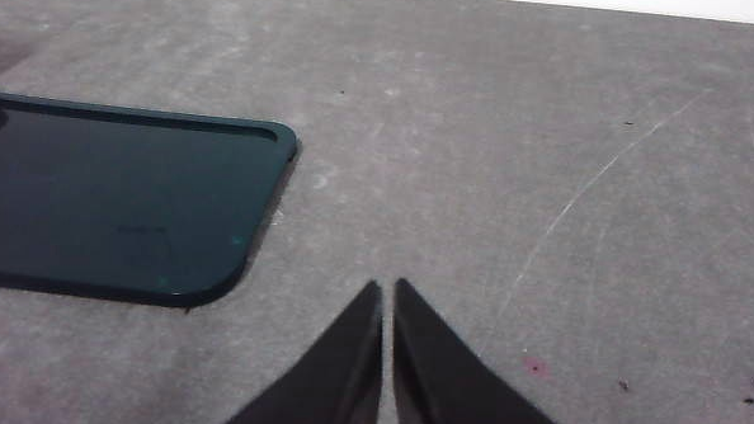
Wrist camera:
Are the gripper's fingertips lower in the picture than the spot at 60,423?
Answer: No.
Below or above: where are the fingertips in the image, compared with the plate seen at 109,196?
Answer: Below.
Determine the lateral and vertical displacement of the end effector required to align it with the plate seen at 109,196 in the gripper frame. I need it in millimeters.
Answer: Left 156 millimeters, down 64 millimeters.
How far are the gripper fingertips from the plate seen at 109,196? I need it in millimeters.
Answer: 256 millimeters.
